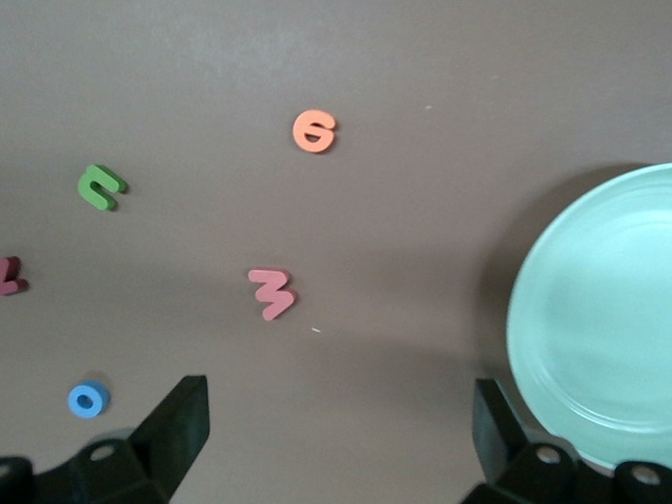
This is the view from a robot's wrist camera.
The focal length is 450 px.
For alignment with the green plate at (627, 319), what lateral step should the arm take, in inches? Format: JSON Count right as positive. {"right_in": 6.9}
